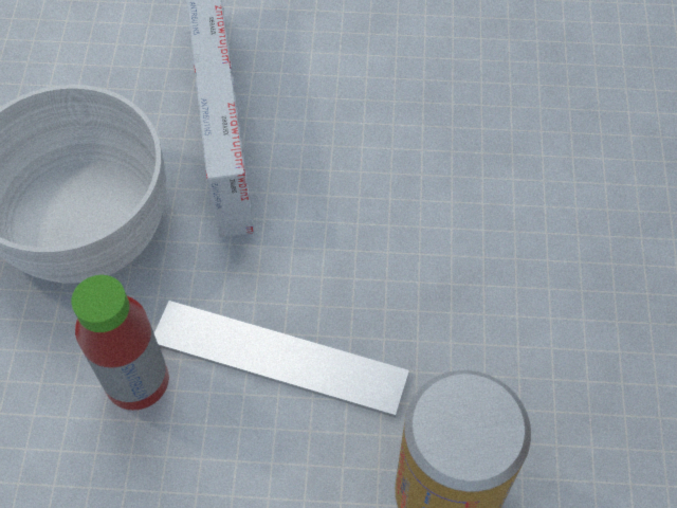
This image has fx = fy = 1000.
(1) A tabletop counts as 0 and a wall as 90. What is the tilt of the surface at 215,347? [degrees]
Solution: 0°
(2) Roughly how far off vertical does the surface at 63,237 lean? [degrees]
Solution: 90°
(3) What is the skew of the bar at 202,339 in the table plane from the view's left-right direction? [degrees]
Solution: 18°
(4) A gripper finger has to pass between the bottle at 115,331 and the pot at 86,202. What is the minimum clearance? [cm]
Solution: 4.5 cm
